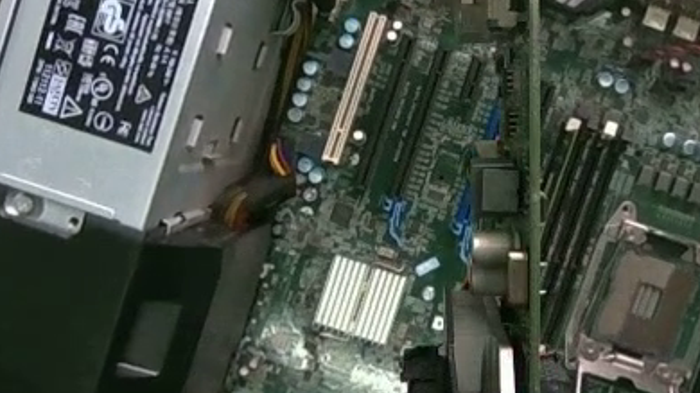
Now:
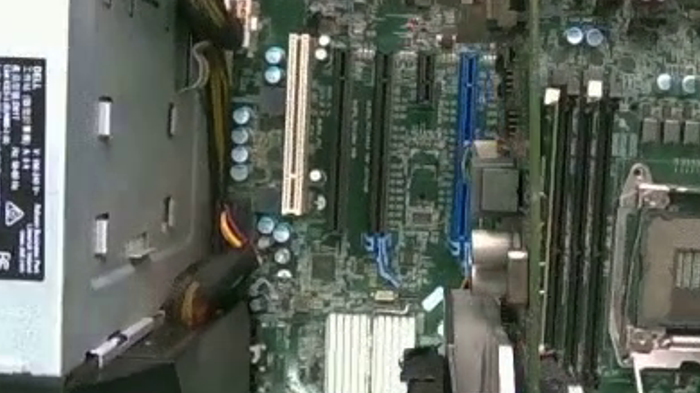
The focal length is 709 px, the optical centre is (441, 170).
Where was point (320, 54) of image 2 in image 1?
[391, 36]
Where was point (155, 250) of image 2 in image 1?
[219, 157]
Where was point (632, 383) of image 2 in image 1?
[573, 384]
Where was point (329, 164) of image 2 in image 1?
[372, 129]
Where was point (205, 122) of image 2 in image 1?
[279, 65]
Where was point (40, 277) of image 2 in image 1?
[149, 149]
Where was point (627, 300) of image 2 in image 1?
[587, 313]
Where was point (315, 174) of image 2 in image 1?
[357, 134]
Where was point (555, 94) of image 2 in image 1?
[576, 123]
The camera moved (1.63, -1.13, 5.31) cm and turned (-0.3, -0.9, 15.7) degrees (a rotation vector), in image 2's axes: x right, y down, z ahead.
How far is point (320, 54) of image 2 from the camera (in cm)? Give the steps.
Match in image 1: (391, 36)
Lens distortion: small
With the camera's turn undone = (391, 36) rotated by (0.3, 0.9, -15.7) degrees = (367, 49)
Parallax in x = 367 − 320 = 47 px
Pixels from centre = 367 − 441 = -74 px
Depth = (focal length × move right − pixels from centre × move ahead) / parallax = (709 × 1.63 − (-74) × 5.31) / 47 = (1155.67 − (-392.94)) / 47 = 1548.61 / 47 = 32.9 cm
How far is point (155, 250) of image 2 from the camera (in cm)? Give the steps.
Match in image 1: (219, 157)
Lens distortion: small
With the camera's turn undone = (219, 157) rotated by (0.3, 0.9, -15.7) degrees = (235, 212)
Parallax in x = 235 − 155 = 80 px
Pixels from centre = 235 − 441 = -206 px
Depth = (focal length × move right − pixels from centre × move ahead) / parallax = (709 × 1.63 − (-206) × 5.31) / 80 = (1155.67 − (-1093.86)) / 80 = 2249.53 / 80 = 28.1 cm
